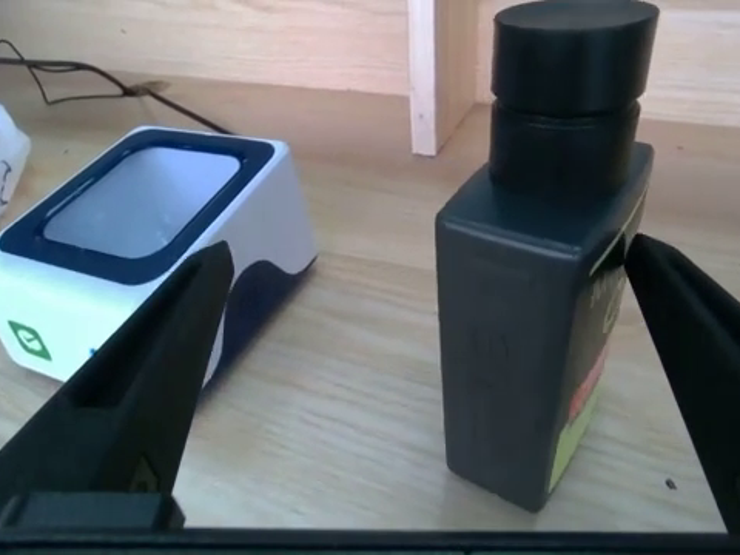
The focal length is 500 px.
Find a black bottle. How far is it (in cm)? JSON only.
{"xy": [538, 221], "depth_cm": 10.4}
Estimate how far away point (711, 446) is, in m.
0.09
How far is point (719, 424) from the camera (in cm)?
8.6
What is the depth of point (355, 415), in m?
0.19
